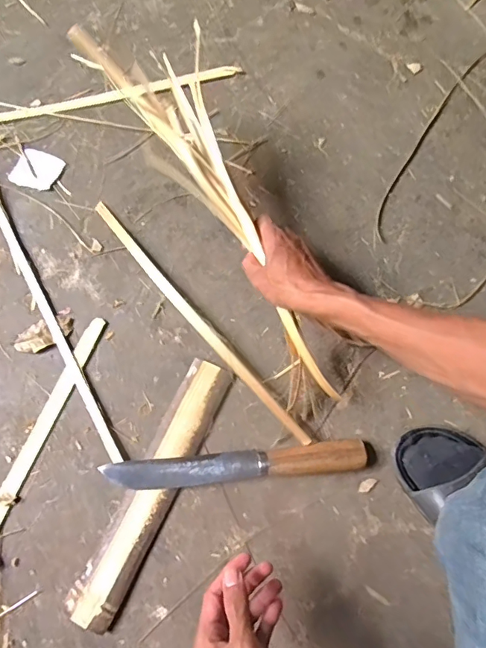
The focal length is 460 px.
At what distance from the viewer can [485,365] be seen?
35.3 cm

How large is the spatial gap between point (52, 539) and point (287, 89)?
689mm

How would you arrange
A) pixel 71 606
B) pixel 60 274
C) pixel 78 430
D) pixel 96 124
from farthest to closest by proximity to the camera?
pixel 96 124 → pixel 60 274 → pixel 78 430 → pixel 71 606

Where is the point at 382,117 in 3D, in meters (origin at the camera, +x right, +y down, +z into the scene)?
(0.208, -0.307, 0.687)

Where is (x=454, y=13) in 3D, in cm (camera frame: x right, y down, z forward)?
(34.0, -50.0, 74.5)

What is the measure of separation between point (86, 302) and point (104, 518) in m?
0.27

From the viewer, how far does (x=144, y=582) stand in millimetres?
519

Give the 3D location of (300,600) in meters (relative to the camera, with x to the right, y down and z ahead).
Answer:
(0.064, 0.307, 0.513)

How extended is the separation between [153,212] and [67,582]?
46.8 cm

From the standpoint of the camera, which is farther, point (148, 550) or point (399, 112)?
point (399, 112)

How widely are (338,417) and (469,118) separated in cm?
49.1

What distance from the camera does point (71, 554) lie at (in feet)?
1.72

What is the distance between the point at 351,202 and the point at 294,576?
18.93 inches

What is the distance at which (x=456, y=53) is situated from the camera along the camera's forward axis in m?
0.72

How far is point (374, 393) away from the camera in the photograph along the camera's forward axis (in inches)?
22.68

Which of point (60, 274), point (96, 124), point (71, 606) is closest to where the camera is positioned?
point (71, 606)

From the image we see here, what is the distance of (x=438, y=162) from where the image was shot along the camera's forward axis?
0.66m

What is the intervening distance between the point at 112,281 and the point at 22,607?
0.39m

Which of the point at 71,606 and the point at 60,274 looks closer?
the point at 71,606

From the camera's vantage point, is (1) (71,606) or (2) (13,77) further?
(2) (13,77)

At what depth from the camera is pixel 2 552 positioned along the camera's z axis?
522 mm

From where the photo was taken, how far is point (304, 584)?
51.8 centimetres

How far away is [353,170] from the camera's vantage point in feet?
2.18
